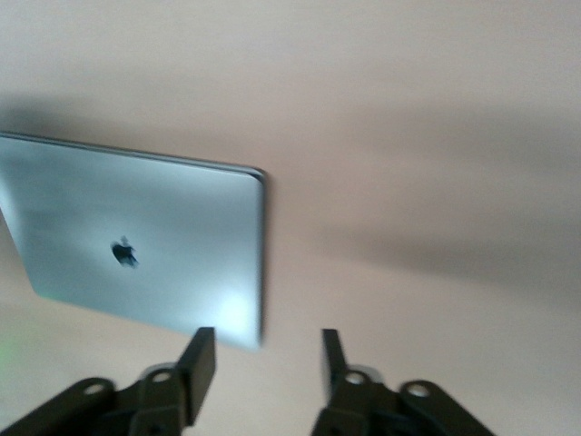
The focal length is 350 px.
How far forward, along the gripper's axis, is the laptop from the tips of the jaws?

about 205 mm

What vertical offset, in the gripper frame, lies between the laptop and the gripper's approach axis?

8 mm up

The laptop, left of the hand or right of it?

left

